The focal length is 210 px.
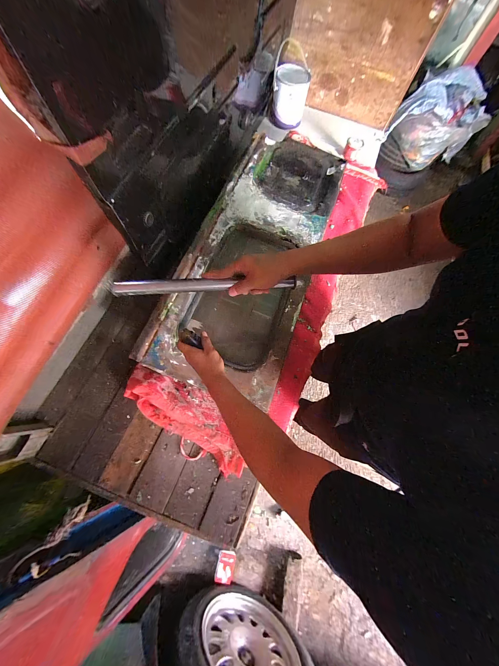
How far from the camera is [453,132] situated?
1.346m

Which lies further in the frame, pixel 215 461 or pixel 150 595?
pixel 150 595

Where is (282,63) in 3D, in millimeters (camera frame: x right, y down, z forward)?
(135, -1110, 874)

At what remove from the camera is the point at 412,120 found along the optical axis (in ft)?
4.347

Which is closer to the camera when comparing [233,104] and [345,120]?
[233,104]

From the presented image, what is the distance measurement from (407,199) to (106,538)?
261.4 cm

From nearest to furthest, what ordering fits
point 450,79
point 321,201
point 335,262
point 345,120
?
point 335,262 → point 321,201 → point 345,120 → point 450,79

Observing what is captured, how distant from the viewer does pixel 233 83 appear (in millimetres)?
622

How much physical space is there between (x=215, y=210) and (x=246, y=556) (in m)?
1.628

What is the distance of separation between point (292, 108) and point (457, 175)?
167.1cm

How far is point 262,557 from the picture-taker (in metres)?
1.131

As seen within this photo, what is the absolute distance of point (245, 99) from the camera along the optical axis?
35.98 inches

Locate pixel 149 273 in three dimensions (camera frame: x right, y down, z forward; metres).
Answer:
(-0.319, -0.189, 0.681)

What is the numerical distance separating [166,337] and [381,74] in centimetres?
136.1

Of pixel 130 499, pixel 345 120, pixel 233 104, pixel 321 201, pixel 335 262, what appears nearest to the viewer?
pixel 335 262

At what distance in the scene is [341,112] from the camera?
3.358 ft

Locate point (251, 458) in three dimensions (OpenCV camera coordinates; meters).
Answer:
(0.003, 0.195, 0.331)

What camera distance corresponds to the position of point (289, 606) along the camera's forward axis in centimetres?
104.6

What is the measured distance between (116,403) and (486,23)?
2885 millimetres

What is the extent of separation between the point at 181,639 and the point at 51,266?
1309mm

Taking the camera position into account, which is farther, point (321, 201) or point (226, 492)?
point (321, 201)

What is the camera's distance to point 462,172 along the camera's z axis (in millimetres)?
1698

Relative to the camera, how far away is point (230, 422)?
38.5 centimetres
